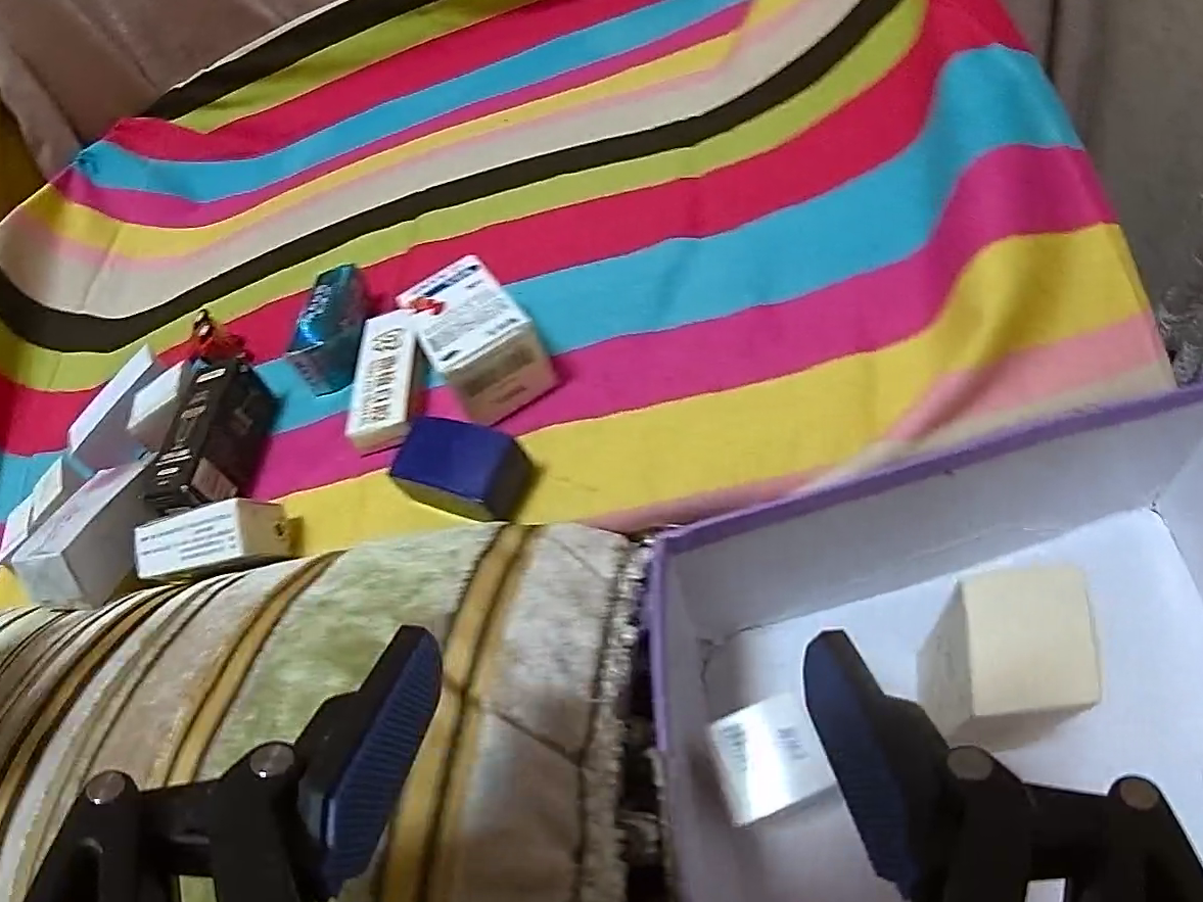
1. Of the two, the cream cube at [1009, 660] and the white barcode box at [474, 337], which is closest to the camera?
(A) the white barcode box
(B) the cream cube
(B) the cream cube
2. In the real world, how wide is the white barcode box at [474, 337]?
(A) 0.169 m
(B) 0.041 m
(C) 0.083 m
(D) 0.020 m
(B) 0.041 m
